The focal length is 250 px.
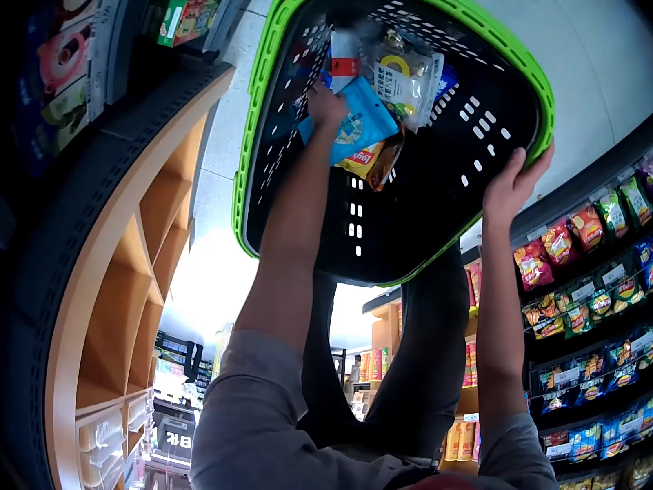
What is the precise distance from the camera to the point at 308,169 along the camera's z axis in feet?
1.11

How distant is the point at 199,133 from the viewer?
60.6 centimetres

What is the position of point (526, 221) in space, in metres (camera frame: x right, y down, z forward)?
(0.859, -0.112, 0.824)

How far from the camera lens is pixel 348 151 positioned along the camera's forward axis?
22.51 inches

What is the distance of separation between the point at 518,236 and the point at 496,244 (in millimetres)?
787

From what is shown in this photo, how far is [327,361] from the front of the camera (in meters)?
0.50

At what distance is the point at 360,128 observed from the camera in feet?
1.70

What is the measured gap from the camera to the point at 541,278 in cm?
72.9

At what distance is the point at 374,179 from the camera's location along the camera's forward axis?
60.2 centimetres

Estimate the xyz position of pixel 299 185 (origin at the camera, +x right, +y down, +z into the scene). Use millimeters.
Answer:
(-35, -78, 323)

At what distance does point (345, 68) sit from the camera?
0.44 metres

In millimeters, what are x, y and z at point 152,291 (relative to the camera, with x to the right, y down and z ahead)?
(-573, 146, 673)

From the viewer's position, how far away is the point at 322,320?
1.692 feet
